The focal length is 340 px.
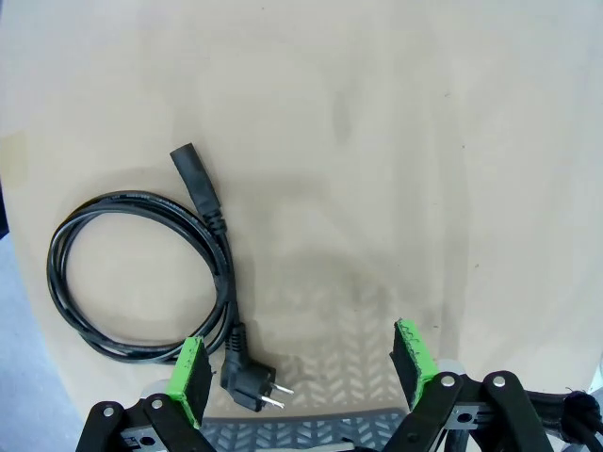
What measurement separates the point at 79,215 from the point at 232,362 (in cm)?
15.5

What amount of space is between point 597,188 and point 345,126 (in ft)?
0.783

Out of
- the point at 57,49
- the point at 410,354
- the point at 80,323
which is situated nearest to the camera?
the point at 410,354

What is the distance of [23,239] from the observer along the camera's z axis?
0.728 ft

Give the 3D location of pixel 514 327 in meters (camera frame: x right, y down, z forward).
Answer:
(0.182, 0.073, 0.254)

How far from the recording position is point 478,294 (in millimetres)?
244

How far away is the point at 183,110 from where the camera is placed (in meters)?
0.203

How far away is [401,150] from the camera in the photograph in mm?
214

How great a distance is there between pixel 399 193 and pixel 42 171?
0.897 feet

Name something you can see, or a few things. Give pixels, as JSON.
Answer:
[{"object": "cord", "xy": [152, 272]}]

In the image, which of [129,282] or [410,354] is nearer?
[410,354]

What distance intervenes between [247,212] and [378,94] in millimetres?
116

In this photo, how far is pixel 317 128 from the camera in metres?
0.209

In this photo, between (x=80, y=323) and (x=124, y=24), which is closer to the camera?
(x=124, y=24)

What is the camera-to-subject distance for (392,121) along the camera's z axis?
209 millimetres

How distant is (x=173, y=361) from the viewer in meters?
0.239

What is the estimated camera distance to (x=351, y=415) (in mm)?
268

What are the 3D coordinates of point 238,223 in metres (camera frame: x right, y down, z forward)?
(-0.046, -0.013, 0.224)
